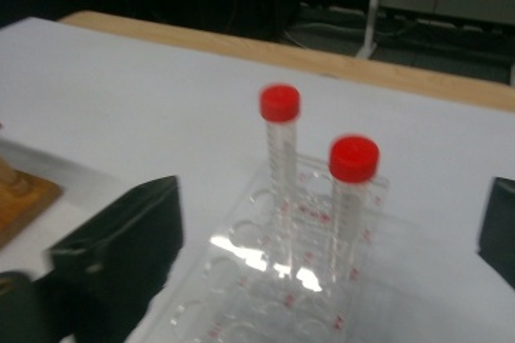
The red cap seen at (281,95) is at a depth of 15.5 centimetres.
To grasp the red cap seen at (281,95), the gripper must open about 1.8 centimetres.
